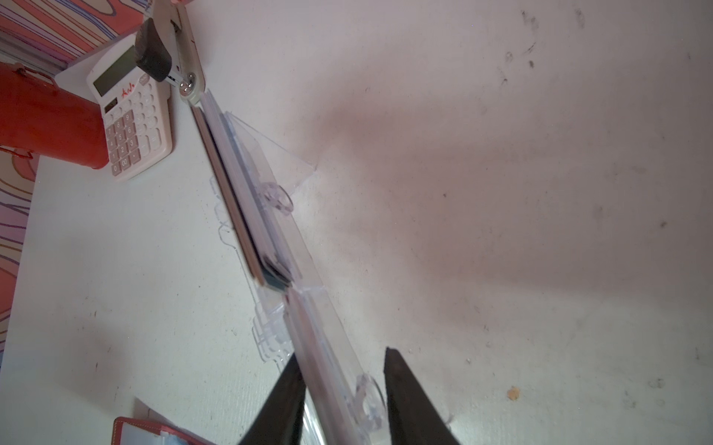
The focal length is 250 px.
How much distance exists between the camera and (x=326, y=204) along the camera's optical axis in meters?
0.22

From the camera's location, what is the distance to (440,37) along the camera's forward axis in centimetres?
19.3

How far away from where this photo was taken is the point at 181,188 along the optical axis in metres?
0.30

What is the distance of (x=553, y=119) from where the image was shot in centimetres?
15.6

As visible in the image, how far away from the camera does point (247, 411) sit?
0.22m

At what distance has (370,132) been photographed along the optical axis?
8.16 inches

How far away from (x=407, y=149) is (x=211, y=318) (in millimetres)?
241

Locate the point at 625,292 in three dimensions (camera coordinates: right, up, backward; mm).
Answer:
(152, -35, -133)

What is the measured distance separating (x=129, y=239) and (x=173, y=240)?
0.10m

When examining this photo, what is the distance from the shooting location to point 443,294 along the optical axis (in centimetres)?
16.9

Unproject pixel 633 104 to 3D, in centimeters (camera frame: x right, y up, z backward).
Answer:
(16.5, 6.2, -14.2)

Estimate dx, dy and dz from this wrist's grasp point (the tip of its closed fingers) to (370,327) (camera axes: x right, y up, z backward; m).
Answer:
(0.022, -0.024, -0.093)

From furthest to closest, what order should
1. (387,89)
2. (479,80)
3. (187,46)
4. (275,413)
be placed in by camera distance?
1. (187,46)
2. (387,89)
3. (479,80)
4. (275,413)

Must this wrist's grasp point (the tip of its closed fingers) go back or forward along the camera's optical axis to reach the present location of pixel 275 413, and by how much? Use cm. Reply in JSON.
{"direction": "back", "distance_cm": 3.0}

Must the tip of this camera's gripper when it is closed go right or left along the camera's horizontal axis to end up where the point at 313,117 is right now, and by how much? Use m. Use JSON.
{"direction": "left", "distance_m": 0.025}

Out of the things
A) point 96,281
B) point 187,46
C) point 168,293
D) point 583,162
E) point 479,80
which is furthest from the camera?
point 96,281

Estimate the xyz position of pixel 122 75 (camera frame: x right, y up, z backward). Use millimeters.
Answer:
(-288, 181, -329)

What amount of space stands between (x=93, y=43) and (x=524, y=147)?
2.396 feet

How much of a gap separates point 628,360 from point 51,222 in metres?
0.74

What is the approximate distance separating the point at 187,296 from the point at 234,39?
28.3cm

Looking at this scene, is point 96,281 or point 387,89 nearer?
point 387,89

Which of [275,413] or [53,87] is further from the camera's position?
[53,87]

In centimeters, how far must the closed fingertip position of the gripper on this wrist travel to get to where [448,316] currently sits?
10.3

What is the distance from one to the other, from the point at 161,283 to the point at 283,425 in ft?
1.00

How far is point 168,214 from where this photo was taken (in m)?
0.30

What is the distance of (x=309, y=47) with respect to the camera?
246 mm

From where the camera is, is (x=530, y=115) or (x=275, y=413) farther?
(x=530, y=115)
